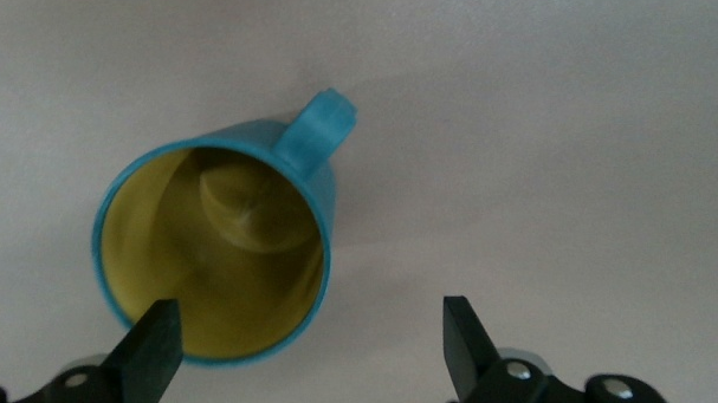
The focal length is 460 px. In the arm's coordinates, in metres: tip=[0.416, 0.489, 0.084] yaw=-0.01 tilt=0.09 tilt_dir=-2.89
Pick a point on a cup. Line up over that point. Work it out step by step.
Cup: at (214, 223)
Going straight down, the gripper lands at: (312, 306)
Offset right in the picture ~ -0.061 m
Offset up in the picture ~ 0.006 m
Picture right, in the arm's axes = (cos(yaw), sin(yaw)) = (cos(-0.01), sin(-0.01)) = (1.000, -0.010)
Picture up, in the arm's axes = (-sin(yaw), cos(yaw)) = (0.010, 1.000)
Move = offset right * picture right + offset up * picture up = -0.061 * (1.000, -0.010) + 0.006 * (0.010, 1.000) = (-0.061, 0.007) m
Goal = tip + move = (0.416, 0.489) + (-0.061, 0.007) = (0.355, 0.496) m
Distance to move = sqrt((-0.061)**2 + 0.007**2) = 0.061 m
Lined up to begin with (within 0.02 m)? 0.061 >= 0.02, so no
